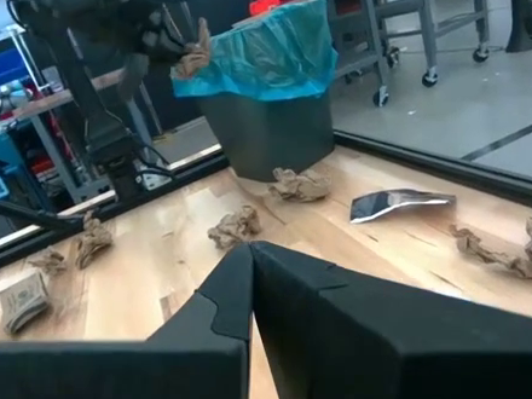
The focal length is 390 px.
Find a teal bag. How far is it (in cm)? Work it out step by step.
Location: (275, 55)
Opposite edges: (246, 24), (261, 99)
Size in the image = sqrt((261 - 246)**2 + (99 - 24)**2) = 76 px
Physical size ~ 10.3 cm
Depth = focal length * physical size / size in the image = 390 * 10.3 / 76 = 52.9 cm
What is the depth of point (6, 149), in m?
2.463
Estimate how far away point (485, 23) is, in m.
3.281
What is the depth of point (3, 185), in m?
2.480
